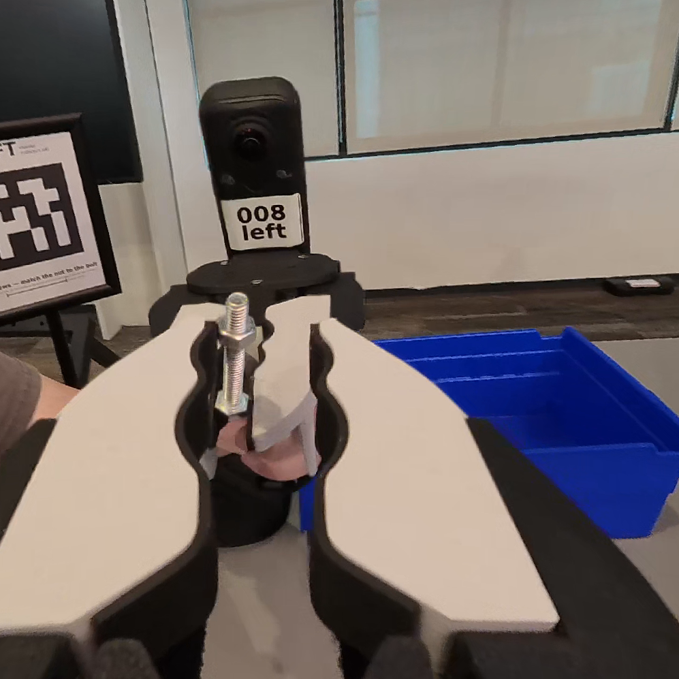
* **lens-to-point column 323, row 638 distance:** 0.4 meters
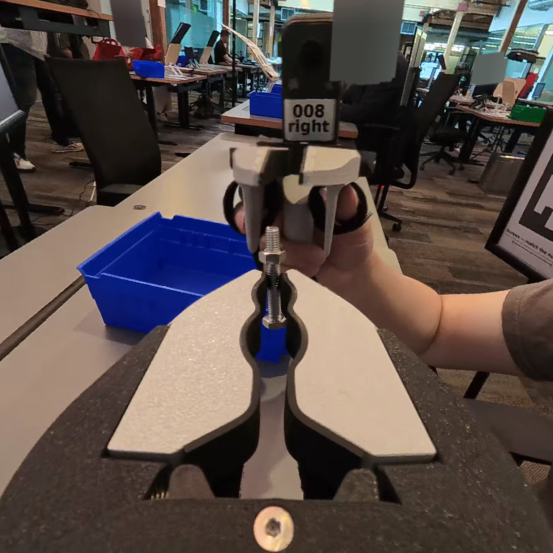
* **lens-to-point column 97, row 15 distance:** 2.4 meters
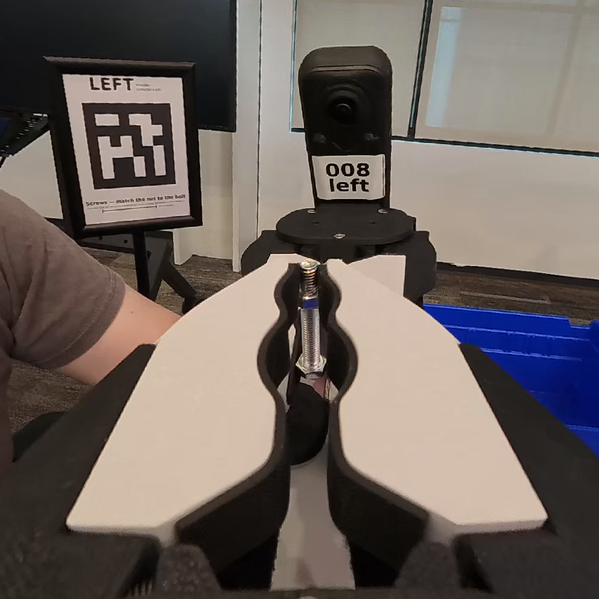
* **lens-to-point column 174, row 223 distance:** 1.0 meters
